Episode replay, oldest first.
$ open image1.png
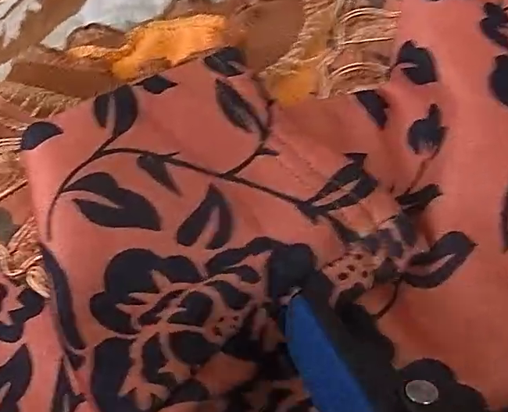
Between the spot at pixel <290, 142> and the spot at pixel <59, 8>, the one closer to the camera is the spot at pixel <290, 142>.
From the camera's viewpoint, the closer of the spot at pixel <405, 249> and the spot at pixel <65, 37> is the spot at pixel <405, 249>.
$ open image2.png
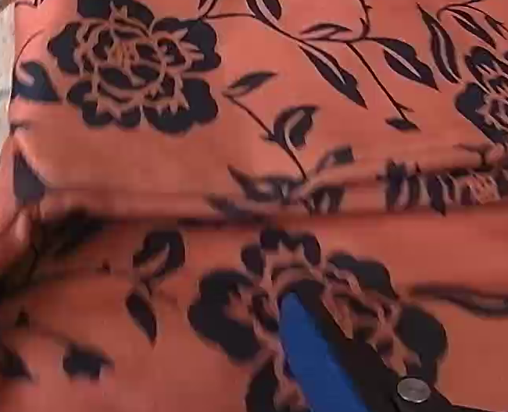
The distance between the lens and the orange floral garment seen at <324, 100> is 18.7 cm.
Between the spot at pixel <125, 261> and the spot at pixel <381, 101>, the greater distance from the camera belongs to the spot at pixel <381, 101>.
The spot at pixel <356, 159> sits 17.2 cm from the camera.
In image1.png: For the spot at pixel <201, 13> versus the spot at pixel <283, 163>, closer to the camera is the spot at pixel <283, 163>.
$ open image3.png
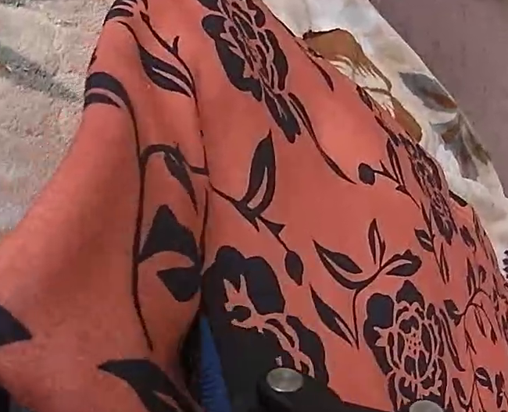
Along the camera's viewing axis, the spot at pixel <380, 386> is 17.5 cm out.
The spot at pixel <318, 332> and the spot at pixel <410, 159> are 16.1 cm apart.
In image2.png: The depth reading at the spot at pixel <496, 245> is 17.2 cm.
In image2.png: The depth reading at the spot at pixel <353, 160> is 17.1 cm.
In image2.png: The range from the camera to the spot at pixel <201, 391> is 12.9 cm.
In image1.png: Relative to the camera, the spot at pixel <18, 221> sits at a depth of 15.9 cm.
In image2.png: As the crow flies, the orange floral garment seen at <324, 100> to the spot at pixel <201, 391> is 11.8 cm.
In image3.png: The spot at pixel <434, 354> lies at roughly 21.9 cm from the camera.
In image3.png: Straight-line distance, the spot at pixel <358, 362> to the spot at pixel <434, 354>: 7.4 cm.
